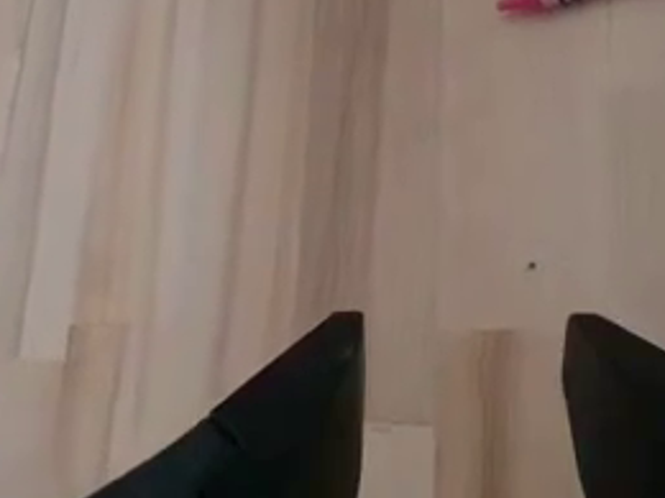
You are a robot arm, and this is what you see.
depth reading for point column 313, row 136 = 26.4 centimeters.
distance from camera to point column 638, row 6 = 22.0 centimeters.
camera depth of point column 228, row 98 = 28.4 centimeters.
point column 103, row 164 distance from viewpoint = 30.6 centimeters.
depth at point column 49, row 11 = 34.0 centimeters.
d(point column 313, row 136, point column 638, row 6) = 10.5 centimeters.
